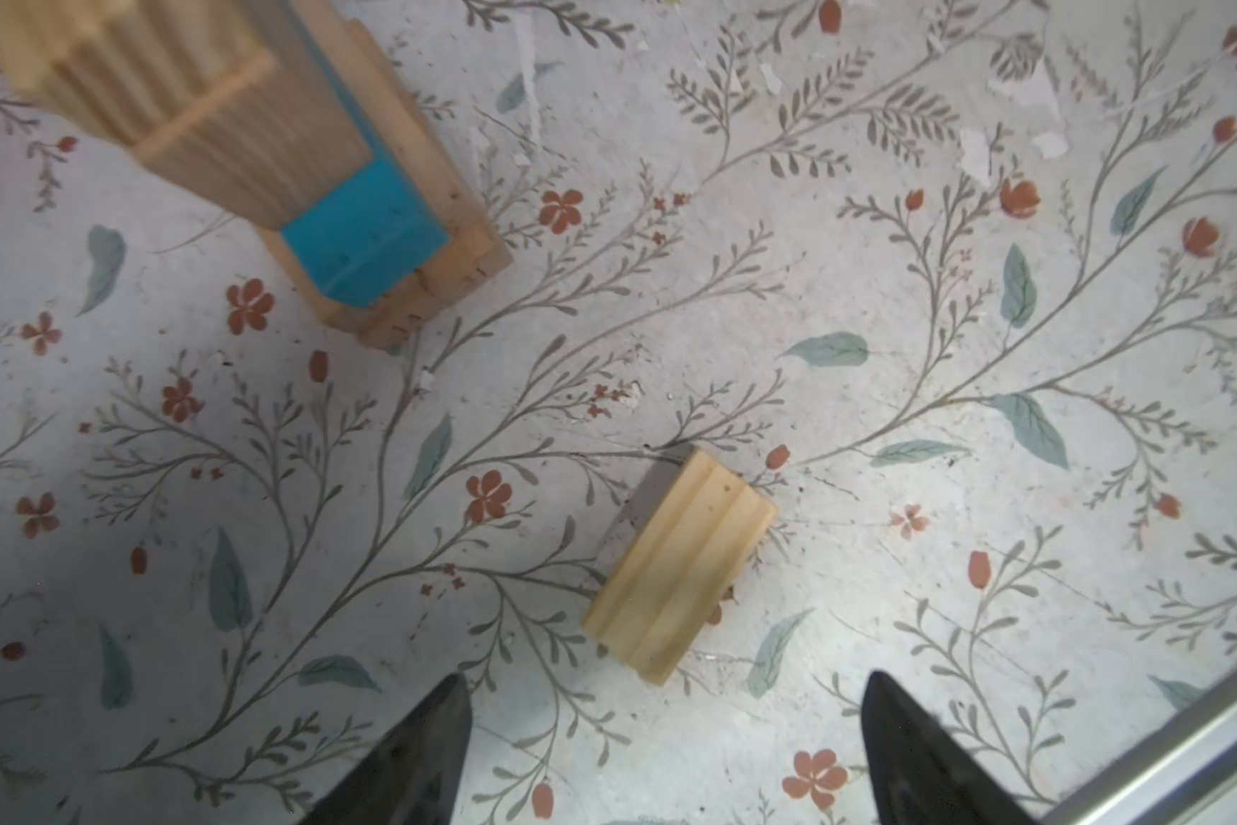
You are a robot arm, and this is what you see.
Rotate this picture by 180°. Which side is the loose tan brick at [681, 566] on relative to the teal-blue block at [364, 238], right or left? left
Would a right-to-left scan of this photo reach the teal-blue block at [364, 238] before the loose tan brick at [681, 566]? no
